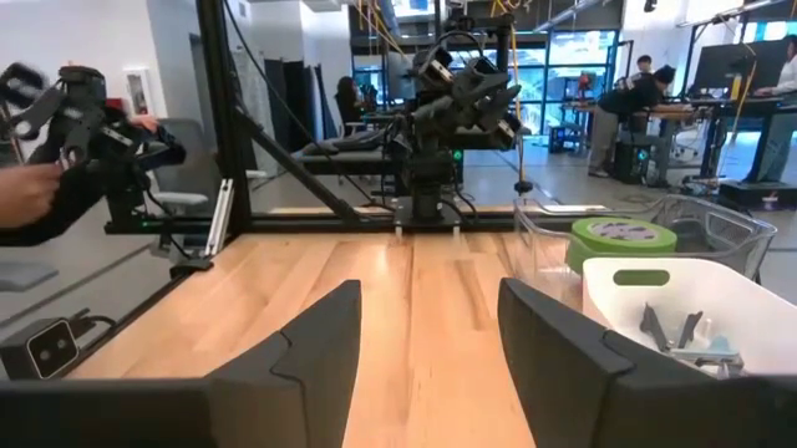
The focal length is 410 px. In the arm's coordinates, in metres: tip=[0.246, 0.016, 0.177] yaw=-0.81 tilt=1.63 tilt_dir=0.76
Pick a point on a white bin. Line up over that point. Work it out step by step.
White bin: at (749, 315)
Where the gripper would land: below the picture
Gap right in the picture ~ 0.308 m
Gap up in the picture ~ 0.226 m
Picture right, in the arm's axes = (cos(yaw), sin(yaw)) = (cos(-0.81), sin(-0.81)) = (0.689, -0.724)
Picture up, in the arm's axes = (-sin(yaw), cos(yaw)) = (0.724, 0.689)
Move = gap right * picture right + gap up * picture up = 0.308 * (0.689, -0.724) + 0.226 * (0.724, 0.689) = (0.376, -0.067) m
Goal = tip + move = (0.246, 0.016) + (0.376, -0.067) = (0.622, -0.051) m
Distance to move = sqrt(0.376**2 + (-0.067)**2) = 0.382 m
Lined up to begin with (within 0.02 m)? 0.382 >= 0.02, so no
